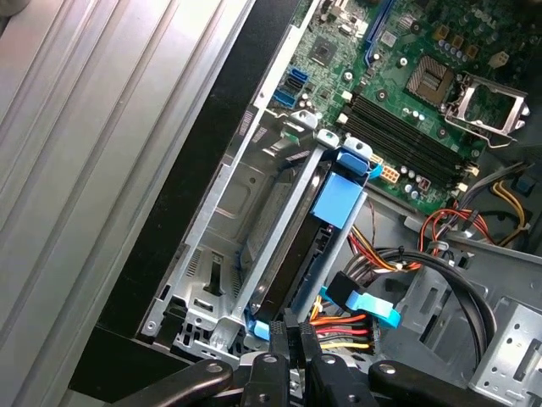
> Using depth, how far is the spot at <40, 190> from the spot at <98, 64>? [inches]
5.2
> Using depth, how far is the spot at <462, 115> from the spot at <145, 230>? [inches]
13.1
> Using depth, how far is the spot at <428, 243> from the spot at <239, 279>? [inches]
8.0
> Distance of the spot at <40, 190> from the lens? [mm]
316
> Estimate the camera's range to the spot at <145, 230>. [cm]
16.0
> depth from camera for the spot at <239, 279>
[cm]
28.5
